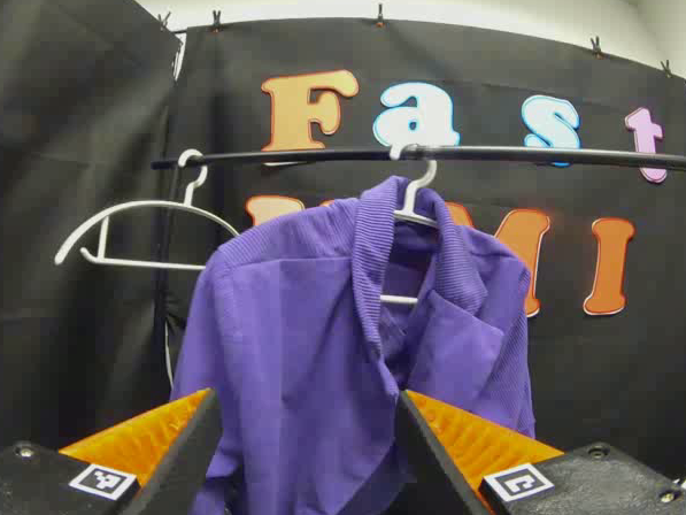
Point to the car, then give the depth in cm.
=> not in view
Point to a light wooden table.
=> no light wooden table in view
Does this frame include the hanging purple ribbed shirt?
=> yes
